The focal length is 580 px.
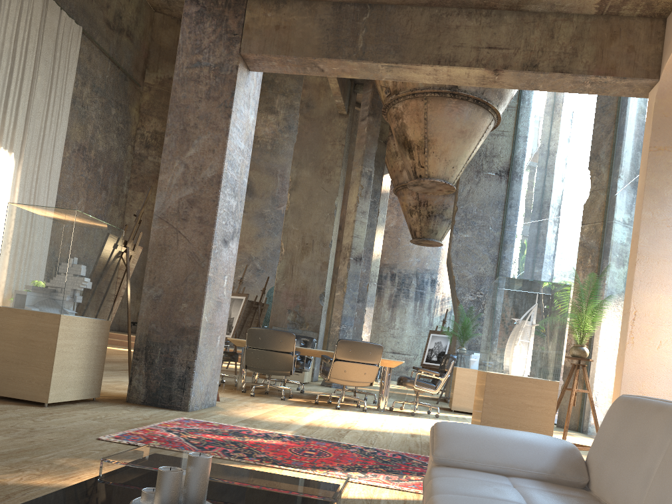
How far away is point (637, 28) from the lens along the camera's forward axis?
17.1ft

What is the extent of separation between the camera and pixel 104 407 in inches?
188

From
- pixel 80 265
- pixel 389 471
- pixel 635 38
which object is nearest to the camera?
pixel 389 471

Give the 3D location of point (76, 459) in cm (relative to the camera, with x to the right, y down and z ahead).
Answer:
(-134, 106, 290)

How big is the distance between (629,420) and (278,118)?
19.3 meters

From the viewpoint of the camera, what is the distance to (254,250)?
19.6 meters

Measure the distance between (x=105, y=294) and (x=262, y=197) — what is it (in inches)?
1487

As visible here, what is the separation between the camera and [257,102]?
6.32 meters

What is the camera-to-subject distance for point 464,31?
17.8ft

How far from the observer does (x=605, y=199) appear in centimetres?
907

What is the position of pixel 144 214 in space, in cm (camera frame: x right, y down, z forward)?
(-669, -128, 2079)

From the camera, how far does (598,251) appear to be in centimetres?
896

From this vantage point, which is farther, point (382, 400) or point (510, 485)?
point (382, 400)

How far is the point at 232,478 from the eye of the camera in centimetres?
196

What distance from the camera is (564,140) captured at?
28538 millimetres

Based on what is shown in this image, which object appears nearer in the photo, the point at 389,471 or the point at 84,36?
the point at 389,471

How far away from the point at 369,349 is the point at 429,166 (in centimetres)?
378

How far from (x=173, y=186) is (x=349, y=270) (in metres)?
6.14

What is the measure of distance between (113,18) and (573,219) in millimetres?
14933

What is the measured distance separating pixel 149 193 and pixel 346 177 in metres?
15.0

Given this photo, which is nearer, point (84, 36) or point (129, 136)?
point (84, 36)

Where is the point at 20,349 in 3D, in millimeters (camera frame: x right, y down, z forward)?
(-2453, 753, 4481)

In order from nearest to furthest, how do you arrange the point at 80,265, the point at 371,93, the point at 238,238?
the point at 238,238 → the point at 371,93 → the point at 80,265
